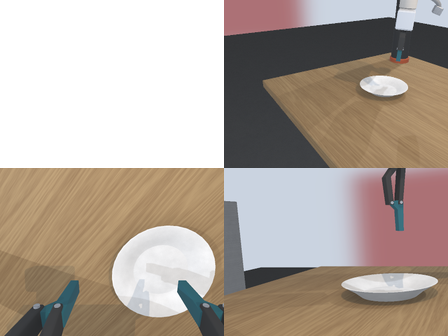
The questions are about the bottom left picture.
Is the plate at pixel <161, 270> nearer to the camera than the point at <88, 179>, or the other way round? the point at <88, 179>
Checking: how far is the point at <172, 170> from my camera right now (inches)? I'd say 8.8 inches.
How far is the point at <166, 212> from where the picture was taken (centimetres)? Approximately 24.6 centimetres.
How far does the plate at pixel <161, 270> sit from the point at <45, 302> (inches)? That's roughly 8.5 inches.
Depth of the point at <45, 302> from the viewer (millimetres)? Roughly 313 millimetres from the viewpoint.
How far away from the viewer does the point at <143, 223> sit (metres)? About 0.253 metres.
